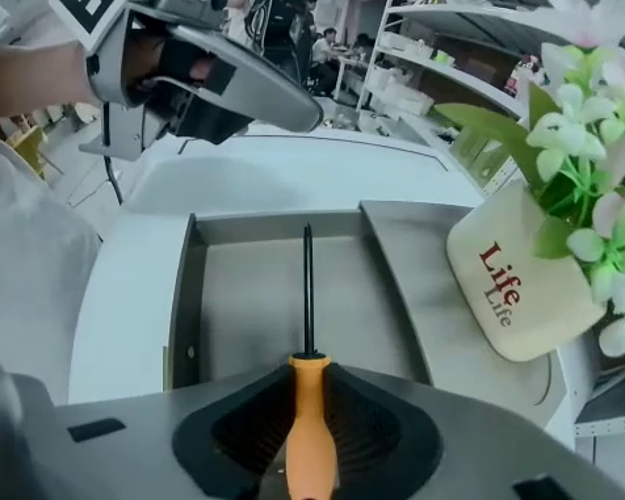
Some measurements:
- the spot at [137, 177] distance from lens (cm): 22.1
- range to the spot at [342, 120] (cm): 212.1
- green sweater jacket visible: N
